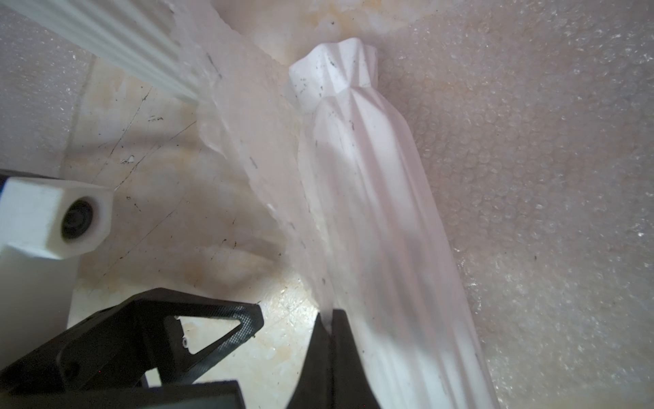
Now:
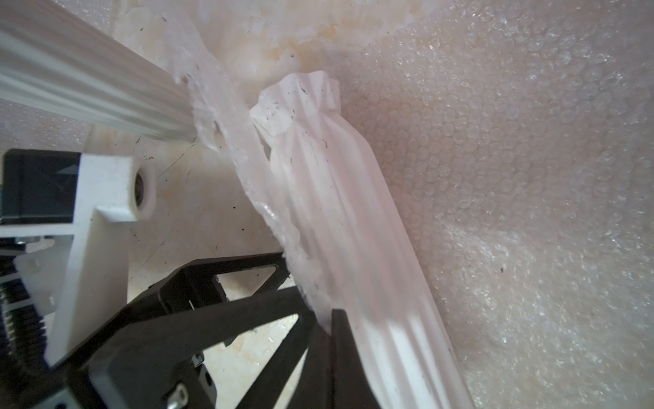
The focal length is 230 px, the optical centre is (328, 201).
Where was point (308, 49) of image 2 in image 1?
[350, 18]
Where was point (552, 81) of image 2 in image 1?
[593, 77]
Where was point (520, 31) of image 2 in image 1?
[569, 25]
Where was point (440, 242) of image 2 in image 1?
[476, 228]
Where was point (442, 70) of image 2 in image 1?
[489, 55]
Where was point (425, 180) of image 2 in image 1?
[466, 165]
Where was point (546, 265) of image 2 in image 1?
[576, 255]
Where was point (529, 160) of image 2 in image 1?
[567, 152]
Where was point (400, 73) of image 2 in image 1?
[447, 54]
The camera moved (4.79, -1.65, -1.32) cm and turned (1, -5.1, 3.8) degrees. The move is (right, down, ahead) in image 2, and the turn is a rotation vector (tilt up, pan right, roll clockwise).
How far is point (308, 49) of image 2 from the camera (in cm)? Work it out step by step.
Match in image 1: (350, 18)
Lens distortion: small, but non-square pixels can throw off triangulation
Estimated depth ~ 22.0 cm
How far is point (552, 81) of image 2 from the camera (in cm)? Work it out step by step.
Match in image 1: (593, 77)
Lens distortion: small, but non-square pixels can throw off triangulation
Estimated depth ~ 18.2 cm
